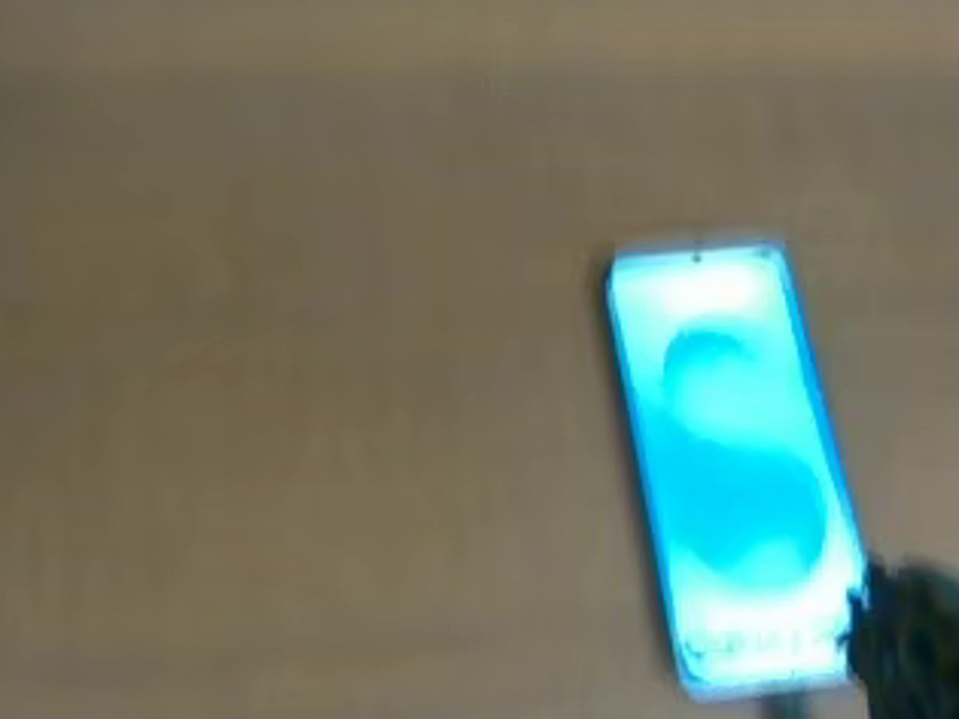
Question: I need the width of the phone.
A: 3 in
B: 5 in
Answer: A

